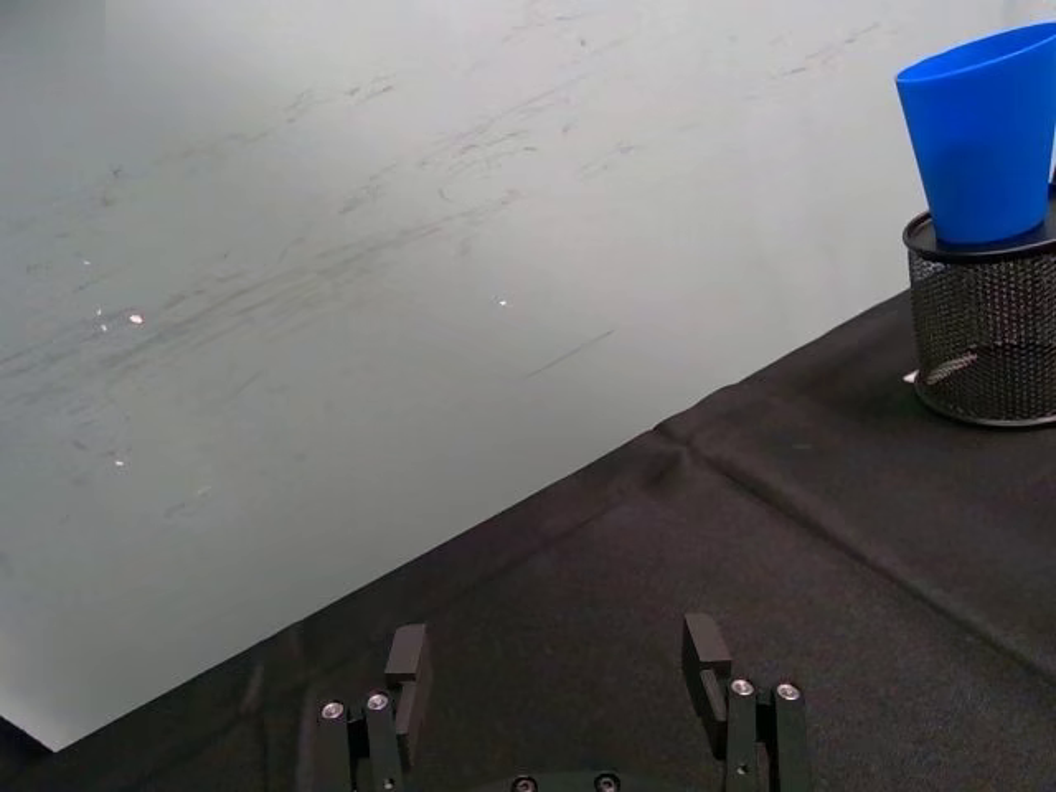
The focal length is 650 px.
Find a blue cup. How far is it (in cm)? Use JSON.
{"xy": [977, 99], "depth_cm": 27.1}
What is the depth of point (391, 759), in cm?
13.5
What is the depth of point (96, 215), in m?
0.550
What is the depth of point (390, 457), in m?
0.706
